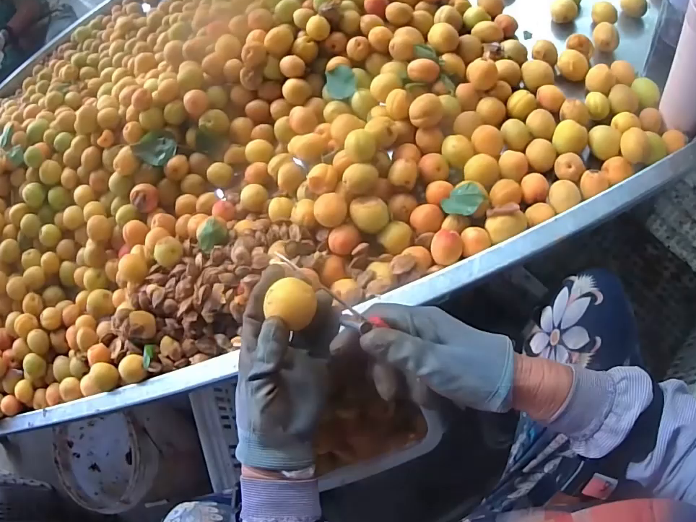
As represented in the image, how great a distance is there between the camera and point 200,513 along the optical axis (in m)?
0.426

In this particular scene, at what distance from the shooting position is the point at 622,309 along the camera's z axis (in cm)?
38.8

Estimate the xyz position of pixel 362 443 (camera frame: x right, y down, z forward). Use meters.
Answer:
(0.026, 0.302, 0.691)

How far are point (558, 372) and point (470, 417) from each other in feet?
1.589

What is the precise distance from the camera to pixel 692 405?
10.31 inches

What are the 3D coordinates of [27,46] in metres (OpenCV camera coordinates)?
(-1.182, -0.758, 1.171)

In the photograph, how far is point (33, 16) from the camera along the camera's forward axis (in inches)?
43.24

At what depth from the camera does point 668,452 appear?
25.6cm

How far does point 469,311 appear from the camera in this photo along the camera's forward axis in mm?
867

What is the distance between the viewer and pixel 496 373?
284 millimetres

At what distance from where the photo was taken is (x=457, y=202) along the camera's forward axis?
1.538 feet

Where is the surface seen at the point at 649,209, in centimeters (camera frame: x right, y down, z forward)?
(62.0, -8.6, 75.3)

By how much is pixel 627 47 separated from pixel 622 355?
472 mm

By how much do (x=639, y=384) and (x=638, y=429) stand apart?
4.0 centimetres

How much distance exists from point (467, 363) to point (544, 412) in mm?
80

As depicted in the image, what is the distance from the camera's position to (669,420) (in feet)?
0.849
